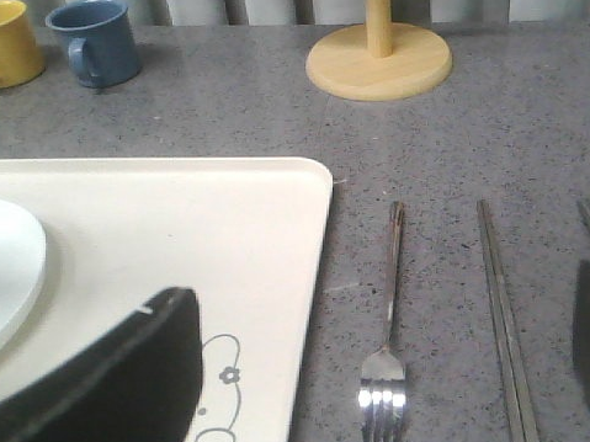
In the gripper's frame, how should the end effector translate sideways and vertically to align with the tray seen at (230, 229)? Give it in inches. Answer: 4.4 inches to the left; 5.0 inches down.
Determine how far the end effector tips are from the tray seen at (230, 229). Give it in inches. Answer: 13.2 inches.
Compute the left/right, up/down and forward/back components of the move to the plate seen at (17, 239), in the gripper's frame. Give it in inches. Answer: 9.9 inches to the left; 5.0 inches down; 10.8 inches forward.
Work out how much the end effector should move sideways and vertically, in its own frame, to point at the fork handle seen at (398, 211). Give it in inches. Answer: 0.3 inches to the right; 4.7 inches down.
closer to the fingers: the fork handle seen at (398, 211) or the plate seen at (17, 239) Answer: The fork handle.
